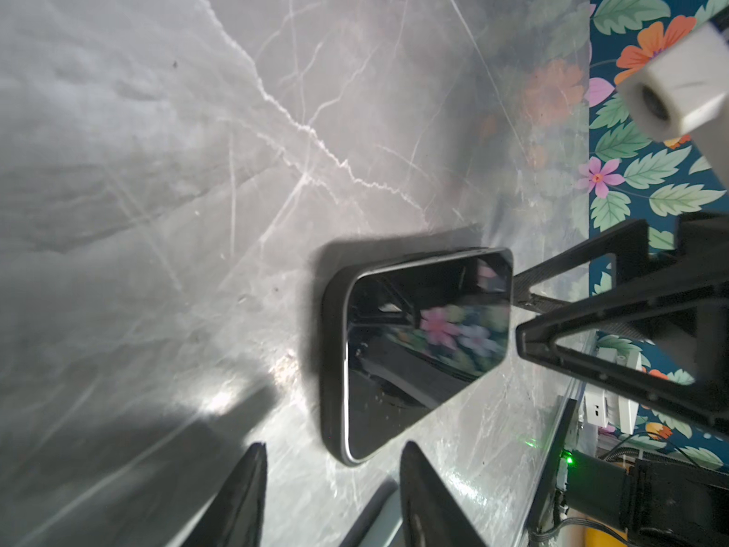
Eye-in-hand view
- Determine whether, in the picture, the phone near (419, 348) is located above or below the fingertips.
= above
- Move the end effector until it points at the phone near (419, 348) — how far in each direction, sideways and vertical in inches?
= 1.5 to the right / 0.0 up
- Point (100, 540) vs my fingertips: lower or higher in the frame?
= lower
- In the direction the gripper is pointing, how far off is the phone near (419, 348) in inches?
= 2.0
